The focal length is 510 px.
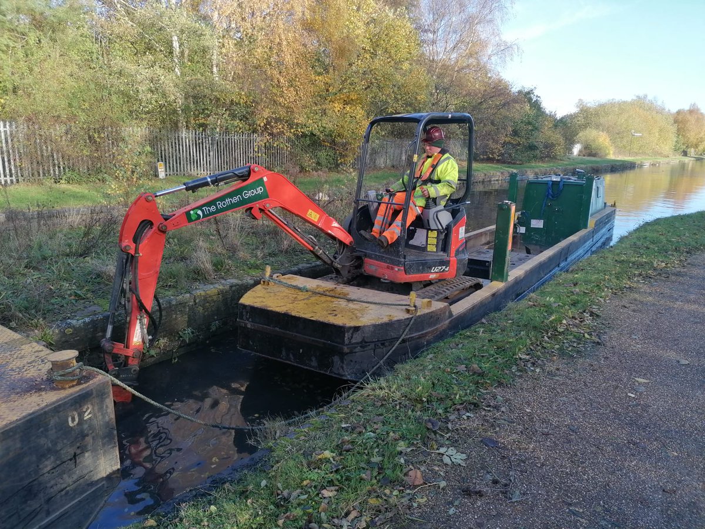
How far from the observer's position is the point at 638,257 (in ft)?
30.6

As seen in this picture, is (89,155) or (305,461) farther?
(89,155)

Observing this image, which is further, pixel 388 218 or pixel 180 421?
pixel 388 218

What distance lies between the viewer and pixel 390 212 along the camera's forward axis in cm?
625

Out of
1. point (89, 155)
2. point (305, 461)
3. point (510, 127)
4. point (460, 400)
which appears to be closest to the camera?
point (305, 461)

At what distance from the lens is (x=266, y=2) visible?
1669cm

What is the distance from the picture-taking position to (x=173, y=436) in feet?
15.1

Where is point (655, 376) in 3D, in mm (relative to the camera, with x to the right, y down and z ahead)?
(2791, 1031, 4688)

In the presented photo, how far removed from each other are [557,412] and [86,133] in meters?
14.1

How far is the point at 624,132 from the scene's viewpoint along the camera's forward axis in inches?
2790

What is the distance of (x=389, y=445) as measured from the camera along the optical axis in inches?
136

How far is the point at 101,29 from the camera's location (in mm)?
17375

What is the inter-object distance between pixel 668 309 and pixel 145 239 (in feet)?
20.7

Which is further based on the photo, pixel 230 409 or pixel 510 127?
pixel 510 127

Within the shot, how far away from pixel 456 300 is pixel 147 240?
4.04m

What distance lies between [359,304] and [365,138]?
2.40 m

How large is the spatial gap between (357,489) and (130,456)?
7.56ft

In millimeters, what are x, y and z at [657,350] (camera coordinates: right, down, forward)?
(3144, 888, 5250)

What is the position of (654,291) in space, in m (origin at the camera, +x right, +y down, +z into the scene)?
(4.36, 0.39, 7.34)

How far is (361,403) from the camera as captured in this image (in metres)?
4.18

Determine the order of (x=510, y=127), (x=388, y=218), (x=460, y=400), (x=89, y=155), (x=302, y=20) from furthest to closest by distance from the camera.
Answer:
1. (x=510, y=127)
2. (x=302, y=20)
3. (x=89, y=155)
4. (x=388, y=218)
5. (x=460, y=400)

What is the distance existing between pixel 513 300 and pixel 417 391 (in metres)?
4.35

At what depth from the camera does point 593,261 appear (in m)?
9.13
